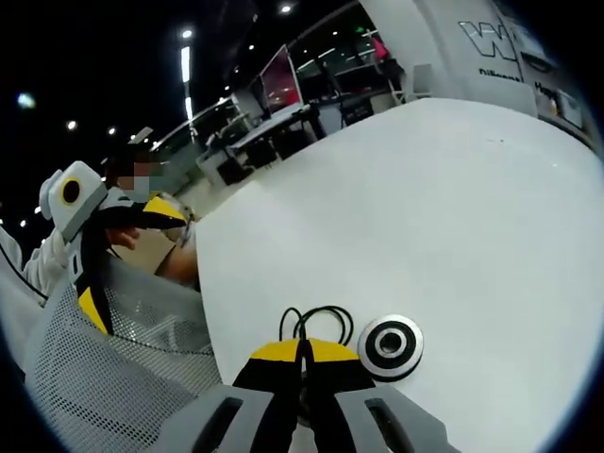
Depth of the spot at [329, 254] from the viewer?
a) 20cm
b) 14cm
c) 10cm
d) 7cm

a) 20cm

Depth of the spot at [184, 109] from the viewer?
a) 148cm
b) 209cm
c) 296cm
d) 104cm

c) 296cm

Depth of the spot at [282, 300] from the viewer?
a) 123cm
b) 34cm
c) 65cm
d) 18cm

d) 18cm

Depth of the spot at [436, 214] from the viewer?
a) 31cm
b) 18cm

b) 18cm

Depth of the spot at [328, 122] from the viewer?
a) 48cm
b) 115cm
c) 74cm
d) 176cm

d) 176cm

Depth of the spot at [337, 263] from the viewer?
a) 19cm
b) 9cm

a) 19cm

